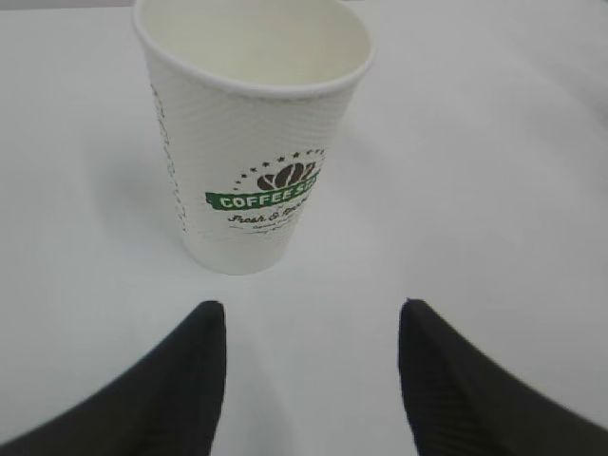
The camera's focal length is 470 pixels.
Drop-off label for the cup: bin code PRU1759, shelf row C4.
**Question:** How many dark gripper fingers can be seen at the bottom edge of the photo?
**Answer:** Two gripper fingers

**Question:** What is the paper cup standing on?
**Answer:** The paper cup is standing on a white table.

**Question:** The white table at column 494, row 190 closer than the point at column 565, row 385? Return JSON.
**Answer:** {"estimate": false}

**Question:** Work out how far the point at column 201, row 184 is from the camera's viewpoint. Answer in m. Return JSON.
**Answer:** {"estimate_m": 0.184}

**Question:** Tell me the distance from the camera to the paper cup at column 252, row 133. Answer in m. Return JSON.
**Answer:** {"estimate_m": 0.156}

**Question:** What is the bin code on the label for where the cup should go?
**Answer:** PRU1759

**Question:** Between the point at column 265, row 52 and the point at column 518, row 233, which is at greater depth? Return JSON.
**Answer:** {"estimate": "point at column 518, row 233"}

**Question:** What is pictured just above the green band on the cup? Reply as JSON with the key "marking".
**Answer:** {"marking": "coffee beans"}

